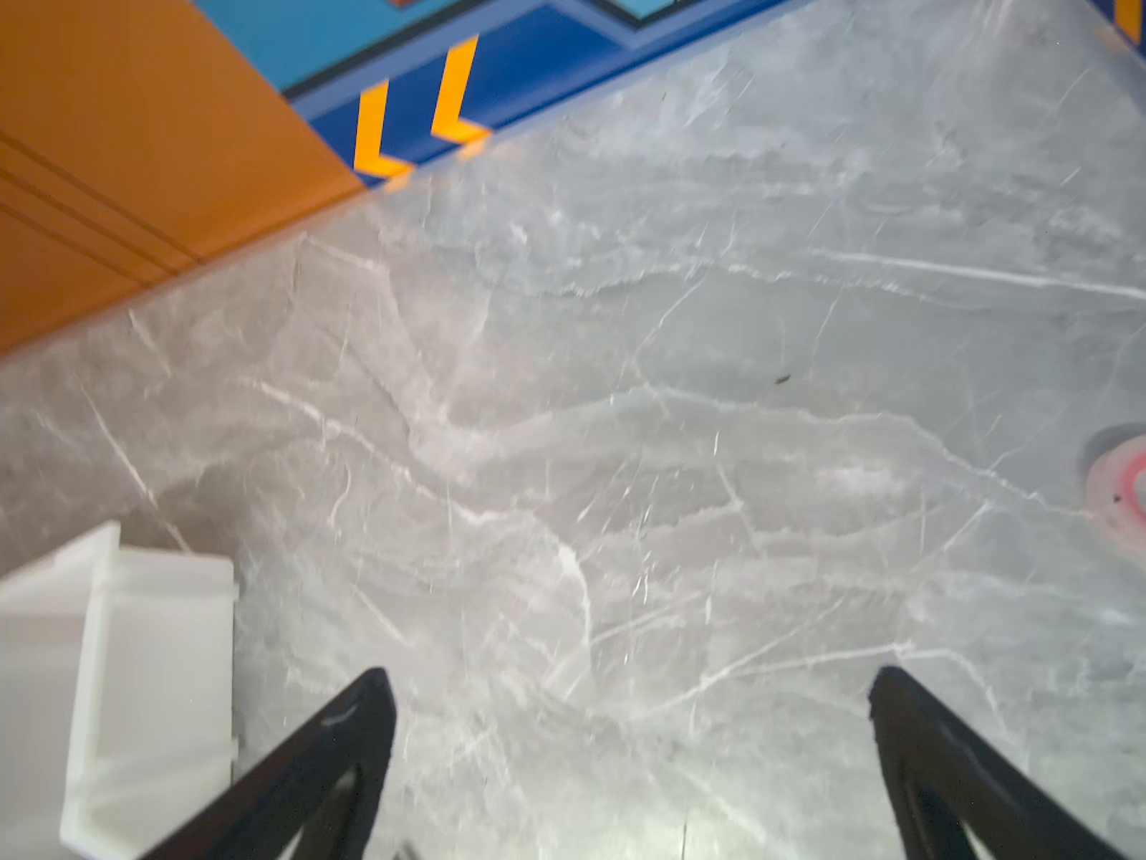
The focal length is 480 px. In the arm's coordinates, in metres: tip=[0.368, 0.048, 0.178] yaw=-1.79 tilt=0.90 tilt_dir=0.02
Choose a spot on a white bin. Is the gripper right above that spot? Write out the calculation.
White bin: at (96, 640)
Going straight down, the gripper lands at: (733, 667)
Offset right in the image ≈ -0.327 m
Offset up in the image ≈ 0.009 m
Image right, in the arm's axes = (cos(yaw), sin(yaw)) = (cos(-1.79), sin(-1.79)) = (-0.217, -0.976)
Image up, in the arm's axes = (-sin(yaw), cos(yaw)) = (0.976, -0.217)
Move = offset right × image right + offset up × image up = -0.327 × (-0.217, -0.976) + 0.009 × (0.976, -0.217) = (0.080, 0.317) m
New position = tip + move = (0.368, 0.048) + (0.080, 0.317) = (0.448, 0.365) m
Length of the move = √(0.080² + 0.317²) = 0.327 m
Lined up (within 0.02 m)? 0.327 ≥ 0.02, so no
